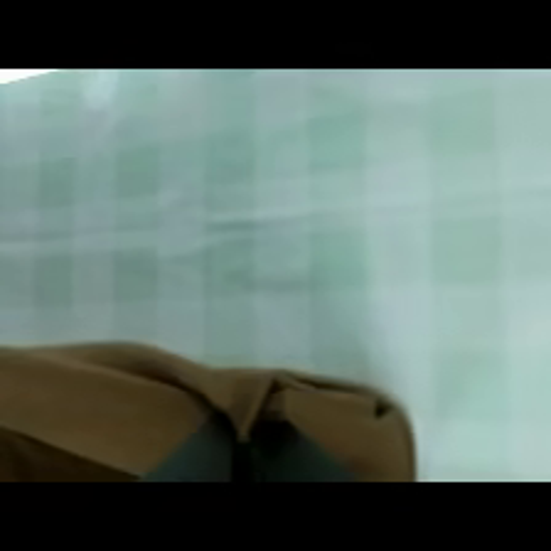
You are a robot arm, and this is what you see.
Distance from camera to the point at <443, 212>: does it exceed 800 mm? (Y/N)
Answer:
N.
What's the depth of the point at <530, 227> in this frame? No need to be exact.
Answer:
About 334 mm.
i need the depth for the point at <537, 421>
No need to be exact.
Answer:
About 323 mm.
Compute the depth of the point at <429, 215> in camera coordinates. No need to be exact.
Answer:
About 358 mm.
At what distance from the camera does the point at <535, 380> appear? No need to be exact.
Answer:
About 328 mm.
